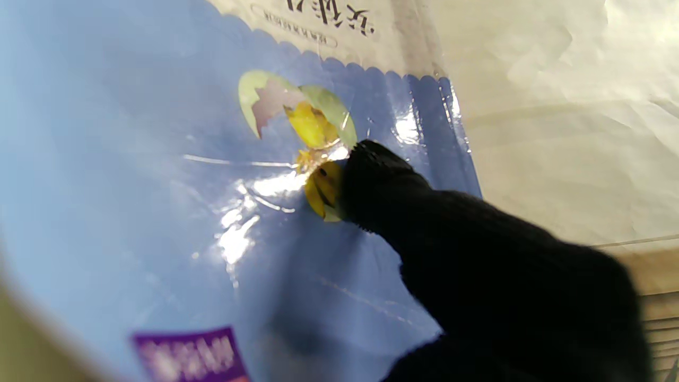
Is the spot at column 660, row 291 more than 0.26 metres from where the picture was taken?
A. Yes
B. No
A.
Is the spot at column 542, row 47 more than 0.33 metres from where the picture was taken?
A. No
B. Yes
B.
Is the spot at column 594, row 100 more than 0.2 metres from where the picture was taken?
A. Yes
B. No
A.
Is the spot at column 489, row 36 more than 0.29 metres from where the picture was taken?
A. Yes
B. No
A.
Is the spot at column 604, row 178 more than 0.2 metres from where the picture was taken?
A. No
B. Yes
B.
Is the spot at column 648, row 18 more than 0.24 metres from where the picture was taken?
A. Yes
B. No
A.
